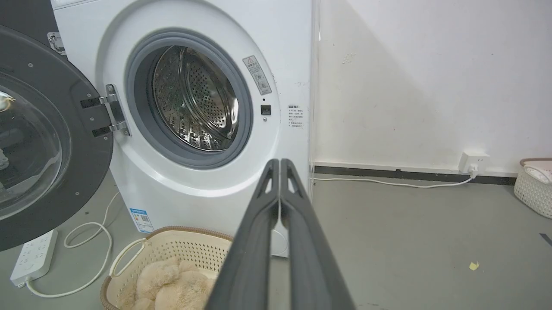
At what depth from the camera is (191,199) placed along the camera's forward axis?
612 mm

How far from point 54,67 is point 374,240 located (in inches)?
38.81

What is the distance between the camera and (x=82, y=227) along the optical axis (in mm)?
836

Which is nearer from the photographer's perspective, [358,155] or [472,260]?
[472,260]

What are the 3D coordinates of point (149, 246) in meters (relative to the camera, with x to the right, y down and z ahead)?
(-0.351, 0.264, 0.579)

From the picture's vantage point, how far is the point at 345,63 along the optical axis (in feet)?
2.799

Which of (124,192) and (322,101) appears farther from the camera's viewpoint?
(322,101)

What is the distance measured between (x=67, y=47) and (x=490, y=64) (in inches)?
52.35

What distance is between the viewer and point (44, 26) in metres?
0.847

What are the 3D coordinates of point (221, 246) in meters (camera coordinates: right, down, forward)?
(-0.151, 0.262, 0.584)

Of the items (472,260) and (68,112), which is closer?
(68,112)

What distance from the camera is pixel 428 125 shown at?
883mm

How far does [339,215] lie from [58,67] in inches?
36.62

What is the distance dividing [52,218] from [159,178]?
0.252 metres

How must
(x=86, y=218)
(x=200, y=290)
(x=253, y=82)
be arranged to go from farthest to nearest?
1. (x=86, y=218)
2. (x=200, y=290)
3. (x=253, y=82)

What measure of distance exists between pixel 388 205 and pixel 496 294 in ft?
1.316

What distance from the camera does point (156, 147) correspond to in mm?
588

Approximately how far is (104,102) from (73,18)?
0.634ft

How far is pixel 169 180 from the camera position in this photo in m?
0.622

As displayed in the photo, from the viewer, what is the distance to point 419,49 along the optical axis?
0.777 meters

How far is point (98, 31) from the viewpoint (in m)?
0.456

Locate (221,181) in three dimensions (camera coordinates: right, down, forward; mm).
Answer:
(-146, 79, 580)

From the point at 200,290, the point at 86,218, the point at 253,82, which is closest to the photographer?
the point at 253,82
